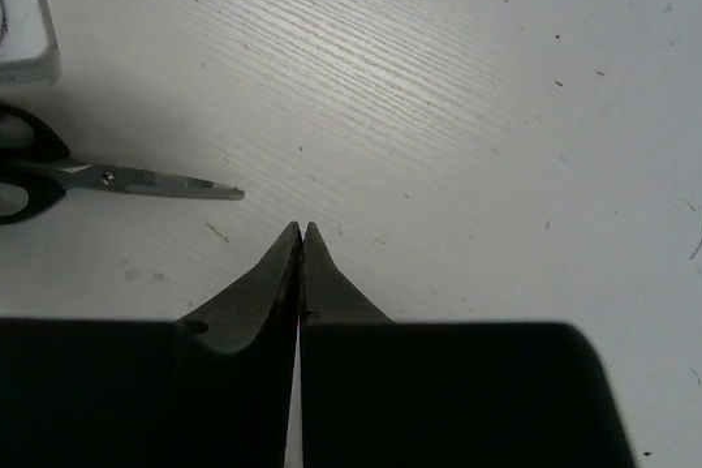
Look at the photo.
How far do I need to slide sideways to line up with the scissors at pixel x=38, y=168? No need to be exact. Write numbers in words.
Left by fifteen centimetres.

how far do I still have to push forward to be even with the scissors at pixel x=38, y=168
No need to be exact. Write numbers in words.
Nine centimetres.

